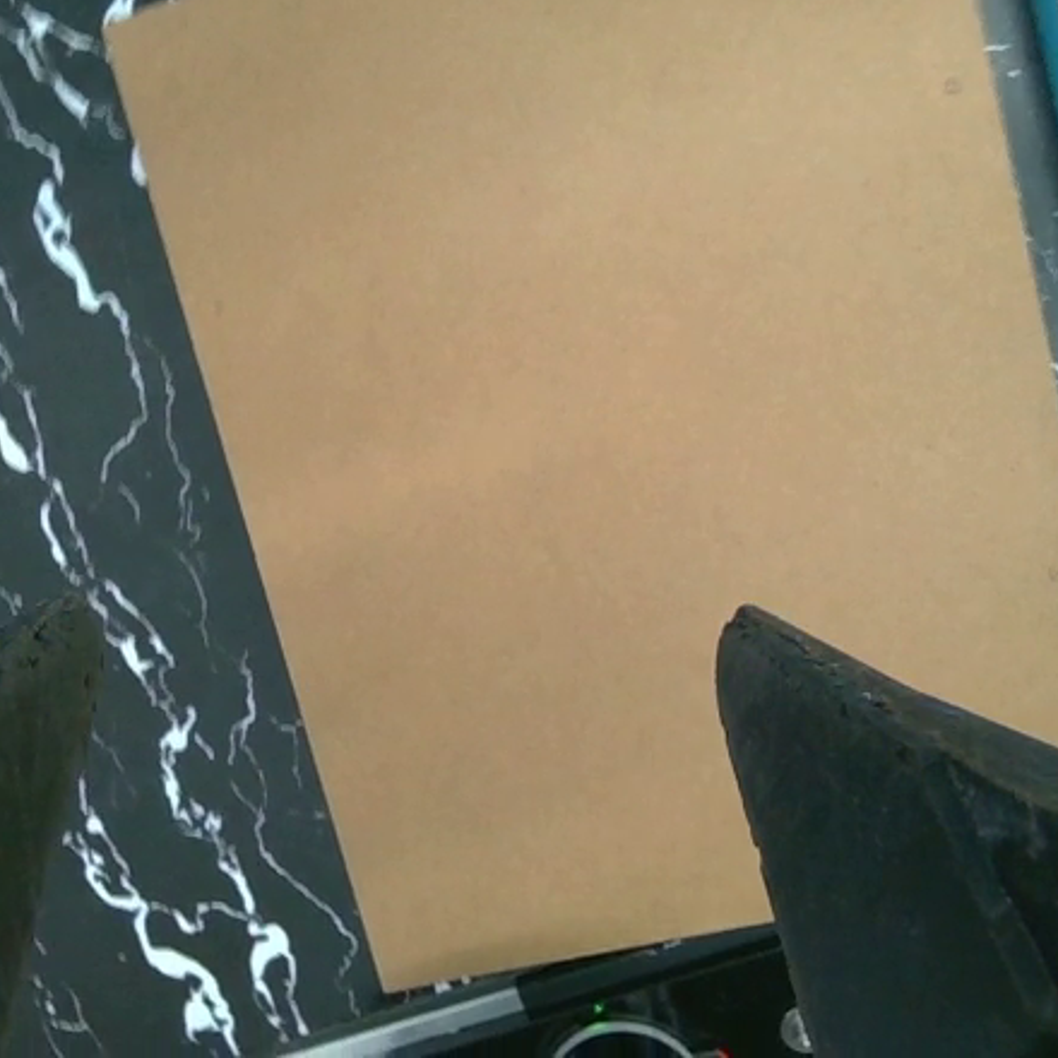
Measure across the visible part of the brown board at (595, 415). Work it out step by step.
Actual size ≈ 30.1 cm
Opposite edges: (244, 506), (1035, 302)
Apparent size = √((1035 - 244)² + (506 - 302)²) = 817 px
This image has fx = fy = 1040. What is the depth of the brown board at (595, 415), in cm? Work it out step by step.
Depth = focal length × actual size / apparent size = 1040 × 30.1 / 817 = 38.3 cm
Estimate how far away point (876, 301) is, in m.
0.373
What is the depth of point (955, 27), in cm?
35.7
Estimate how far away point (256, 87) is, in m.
0.391
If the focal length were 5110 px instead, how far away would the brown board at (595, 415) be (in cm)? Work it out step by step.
Depth = focal length × actual size / apparent size = 5110 × 30.1 / 817 = 188.3 cm
